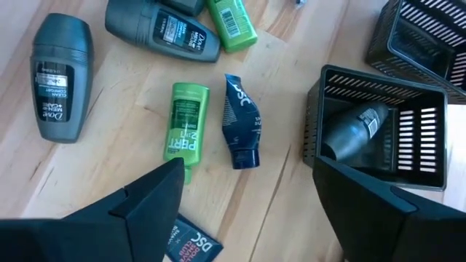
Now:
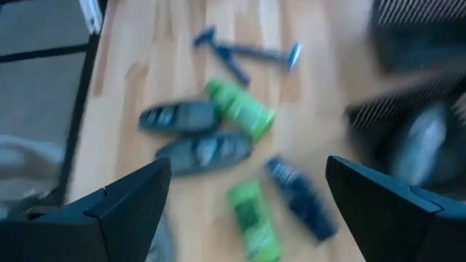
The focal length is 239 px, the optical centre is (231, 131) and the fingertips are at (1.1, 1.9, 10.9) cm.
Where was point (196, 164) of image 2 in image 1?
[156, 37]
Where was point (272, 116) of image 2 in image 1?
[255, 37]
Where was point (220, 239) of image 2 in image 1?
[144, 126]
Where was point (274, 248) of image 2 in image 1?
[195, 154]
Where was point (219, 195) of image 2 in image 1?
[162, 84]
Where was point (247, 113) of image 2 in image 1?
[232, 18]
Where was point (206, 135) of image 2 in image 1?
[179, 14]
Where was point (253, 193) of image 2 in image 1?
[198, 98]
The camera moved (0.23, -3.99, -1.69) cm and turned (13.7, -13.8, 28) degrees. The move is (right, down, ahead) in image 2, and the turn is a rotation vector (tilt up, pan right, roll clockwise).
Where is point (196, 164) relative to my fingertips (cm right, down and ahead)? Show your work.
Match in image 1: (156, 37)
Lens distortion: small
Without the rotation = (156, 37) rotated by (-13.7, 13.8, -28) degrees = (198, 128)
Parallax in y = 128 - 164 = -36 px
Pixels from centre = 128 - 131 = -3 px
Depth = (focal length × move down - pixels from centre × move ahead) / parallax = (239 × (-3.99) - (-3) × (-1.69)) / (-36) = (-953.61 - 5.07) / (-36) = -958.68 / (-36) = 26.6 cm
Right of the camera = (x - centre x) × depth / focal length = (196 - 231) × 26.6 / 239 = -3.9 cm
Down from the camera = (y - centre y) × depth / focal length = (164 - 131) × 26.6 / 239 = 3.7 cm
From the fingertips = (right, down, depth) - fingertips = (-3.9, 3.7, 26.6) - (1.1, 1.9, 10.9) = (-5.0, 1.8, 15.7) cm
Would the fingertips close on that exact spot? no
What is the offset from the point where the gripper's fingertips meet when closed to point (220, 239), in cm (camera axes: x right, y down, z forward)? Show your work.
Match in image 1: (144, 126)
Lens distortion: small
Without the rotation = (144, 126) rotated by (-13.7, 13.8, -28) degrees = (222, 208)
Parallax in y = 208 - 239 = -31 px
Pixels from centre = 208 - 131 = 77 px
Depth = (focal length × move down - pixels from centre × move ahead) / parallax = (239 × (-3.99) - 77 × (-1.69)) / (-31) = (-953.61 - (-130.13)) / (-31) = -823.48 / (-31) = 26.6 cm
Right of the camera = (x - centre x) × depth / focal length = (220 - 231) × 26.6 / 239 = -1.2 cm
Down from the camera = (y - centre y) × depth / focal length = (239 - 131) × 26.6 / 239 = 12.0 cm
From the fingertips = (right, down, depth) - fingertips = (-1.2, 12.0, 26.6) - (1.1, 1.9, 10.9) = (-2.3, 10.1, 15.7) cm
Would the fingertips close on that exact spot? no
